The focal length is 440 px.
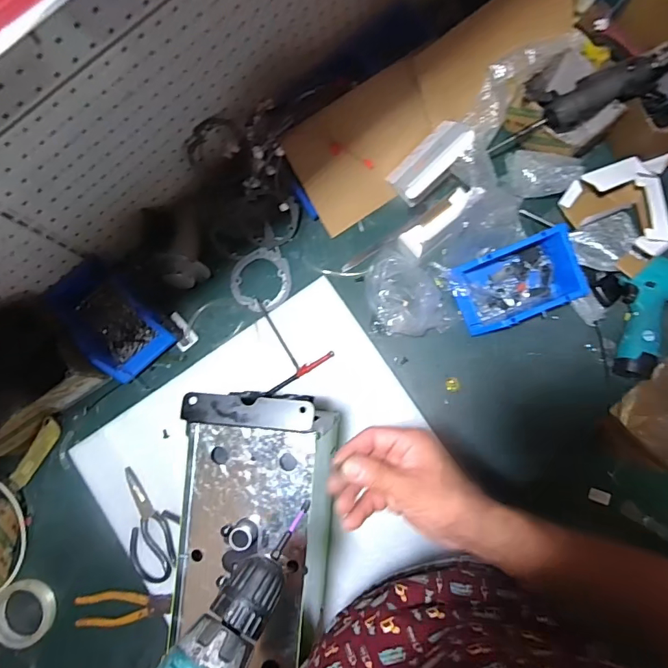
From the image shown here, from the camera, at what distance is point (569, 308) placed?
2.395 feet

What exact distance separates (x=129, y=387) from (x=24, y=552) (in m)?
0.317

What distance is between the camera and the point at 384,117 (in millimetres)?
713

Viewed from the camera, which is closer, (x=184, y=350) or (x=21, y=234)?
(x=21, y=234)

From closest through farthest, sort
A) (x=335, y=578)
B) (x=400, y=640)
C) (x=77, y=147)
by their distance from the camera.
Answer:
(x=400, y=640) → (x=77, y=147) → (x=335, y=578)

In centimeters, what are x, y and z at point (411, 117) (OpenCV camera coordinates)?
(12.6, -34.2, 71.6)

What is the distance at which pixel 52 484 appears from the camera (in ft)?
2.446

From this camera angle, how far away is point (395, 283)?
29.08 inches

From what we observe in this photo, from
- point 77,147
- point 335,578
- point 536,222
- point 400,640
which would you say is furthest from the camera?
point 536,222

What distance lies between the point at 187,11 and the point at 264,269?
36.2 centimetres

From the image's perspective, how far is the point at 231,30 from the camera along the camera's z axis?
604mm

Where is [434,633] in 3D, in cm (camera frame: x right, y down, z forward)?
(8.0, 23.8, 33.4)

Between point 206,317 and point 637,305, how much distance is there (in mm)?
717

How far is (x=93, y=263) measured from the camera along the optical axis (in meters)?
0.758

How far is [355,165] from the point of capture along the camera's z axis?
74.2 centimetres

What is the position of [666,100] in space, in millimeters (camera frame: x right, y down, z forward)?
(558, -388, 736)

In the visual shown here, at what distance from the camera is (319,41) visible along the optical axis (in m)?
0.725

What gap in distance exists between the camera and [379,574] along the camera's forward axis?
0.664 metres

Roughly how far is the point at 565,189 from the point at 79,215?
2.438 ft

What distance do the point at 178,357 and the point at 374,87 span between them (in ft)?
1.770

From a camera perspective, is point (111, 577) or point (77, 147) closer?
point (77, 147)

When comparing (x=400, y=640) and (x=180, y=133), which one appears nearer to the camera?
(x=400, y=640)

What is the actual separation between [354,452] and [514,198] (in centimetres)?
55.7
